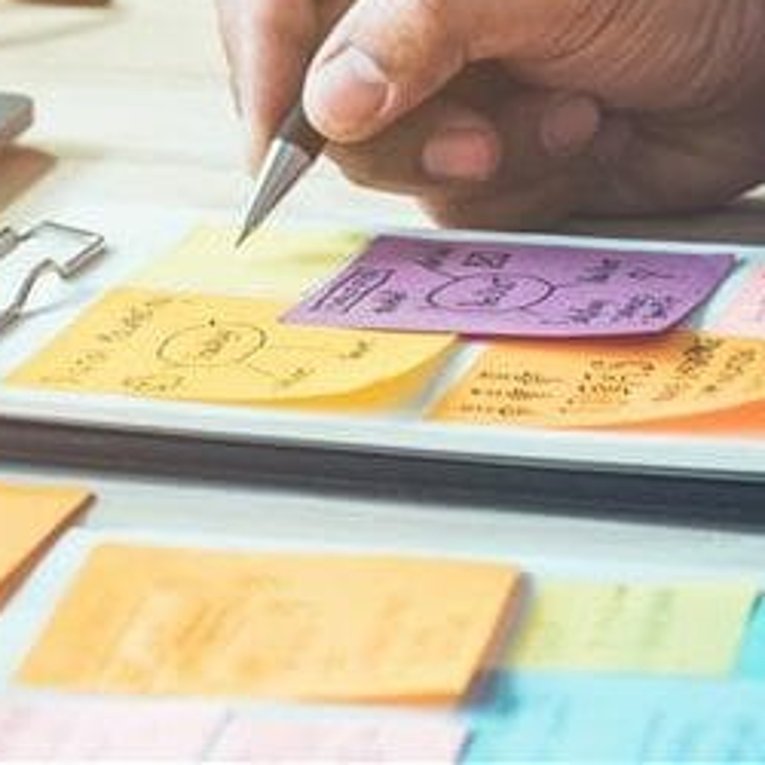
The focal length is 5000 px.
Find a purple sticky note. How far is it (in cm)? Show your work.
Pixel: (512, 289)
Edges: (286, 316), (720, 283)
Size in pixels = √((720 - 286)² + (316 - 283)²) = 435 px
Real size ≈ 9.0 cm
Depth = focal length · real size / size in pixels = 5000 · 9.0 / 435 = 103.4 cm
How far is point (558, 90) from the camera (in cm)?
113.7
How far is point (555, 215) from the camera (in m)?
1.13
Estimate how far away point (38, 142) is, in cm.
120.0
